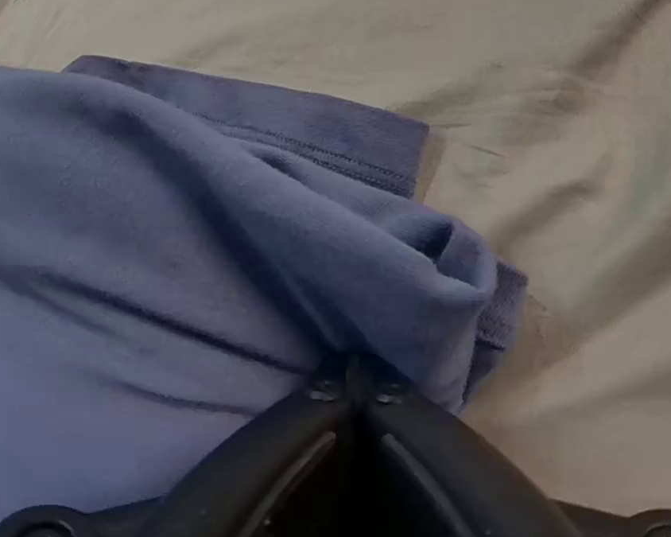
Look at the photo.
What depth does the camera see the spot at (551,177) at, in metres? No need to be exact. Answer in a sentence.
Measured from the camera, the spot at (551,177) is 0.11 metres away.

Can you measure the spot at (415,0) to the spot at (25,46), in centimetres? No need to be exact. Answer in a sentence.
Between the spot at (415,0) and the spot at (25,46), the distance is 25 centimetres.

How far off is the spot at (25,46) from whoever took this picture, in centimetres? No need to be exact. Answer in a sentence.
The camera is separated from the spot at (25,46) by 22 centimetres.

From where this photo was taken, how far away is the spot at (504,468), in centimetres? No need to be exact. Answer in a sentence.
Looking through the camera, the spot at (504,468) is about 7 centimetres away.

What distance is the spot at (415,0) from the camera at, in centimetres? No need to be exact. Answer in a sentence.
The camera sees the spot at (415,0) at a depth of 13 centimetres.

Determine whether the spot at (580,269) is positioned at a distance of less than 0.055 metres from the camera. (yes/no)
no

